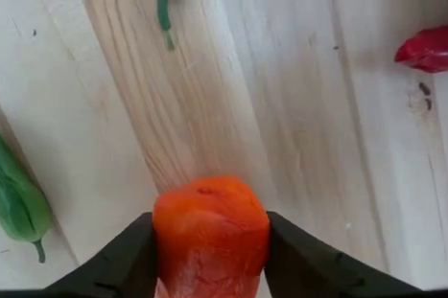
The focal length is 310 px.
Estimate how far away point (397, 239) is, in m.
0.124
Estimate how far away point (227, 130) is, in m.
0.115
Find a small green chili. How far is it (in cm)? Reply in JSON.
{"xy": [3, 187], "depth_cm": 11.4}
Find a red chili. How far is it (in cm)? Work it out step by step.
Pixel: (442, 47)
Edge pixels: (436, 28), (440, 71)
Apparent size = √((440 - 436)² + (71 - 28)²) = 43 px
Real size ≈ 1.3 cm
Depth = focal length · real size / apparent size = 310 · 1.3 / 43 = 9.4 cm
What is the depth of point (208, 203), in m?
0.092
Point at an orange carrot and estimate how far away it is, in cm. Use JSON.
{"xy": [210, 251], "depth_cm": 8.7}
